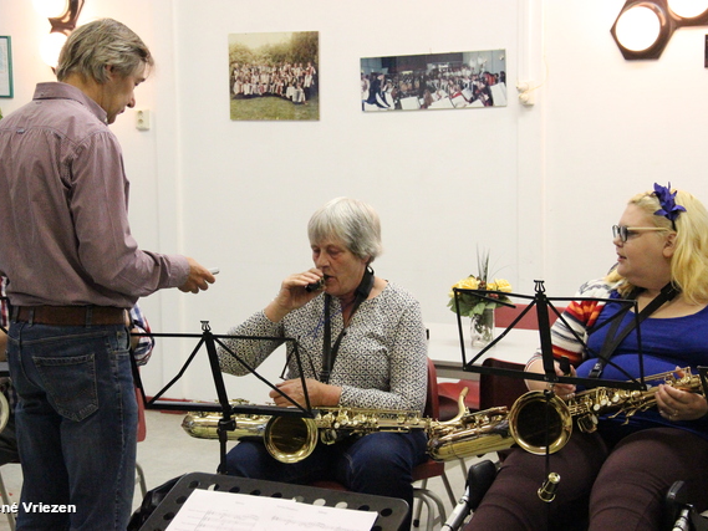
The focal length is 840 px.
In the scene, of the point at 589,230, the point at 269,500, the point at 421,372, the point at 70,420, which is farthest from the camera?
the point at 589,230

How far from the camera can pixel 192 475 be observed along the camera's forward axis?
195 cm

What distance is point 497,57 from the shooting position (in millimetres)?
4310

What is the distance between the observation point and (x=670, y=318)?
243 centimetres

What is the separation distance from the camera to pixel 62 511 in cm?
226

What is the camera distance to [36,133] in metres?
2.03

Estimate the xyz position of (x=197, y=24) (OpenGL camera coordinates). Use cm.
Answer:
(-90, 138, -478)

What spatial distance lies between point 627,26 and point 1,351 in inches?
124

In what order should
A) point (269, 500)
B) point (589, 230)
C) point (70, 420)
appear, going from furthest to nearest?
point (589, 230) → point (70, 420) → point (269, 500)

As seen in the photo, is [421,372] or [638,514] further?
[421,372]

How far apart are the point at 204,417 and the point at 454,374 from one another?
1.01 m

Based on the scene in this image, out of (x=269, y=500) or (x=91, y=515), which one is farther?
(x=91, y=515)

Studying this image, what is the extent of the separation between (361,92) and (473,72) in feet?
2.03

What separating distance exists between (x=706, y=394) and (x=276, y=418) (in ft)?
3.98

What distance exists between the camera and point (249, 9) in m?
4.69

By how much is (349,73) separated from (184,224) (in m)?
1.32

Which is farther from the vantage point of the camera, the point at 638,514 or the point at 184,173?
the point at 184,173

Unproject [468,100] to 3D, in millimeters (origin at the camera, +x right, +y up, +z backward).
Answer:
(599, 866, -4372)

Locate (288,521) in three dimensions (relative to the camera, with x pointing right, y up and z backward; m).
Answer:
(-0.14, -0.53, -1.73)

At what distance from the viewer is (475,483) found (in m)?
2.22

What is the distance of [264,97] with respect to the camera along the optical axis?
15.5 feet

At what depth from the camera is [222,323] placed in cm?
497

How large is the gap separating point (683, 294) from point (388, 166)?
235cm
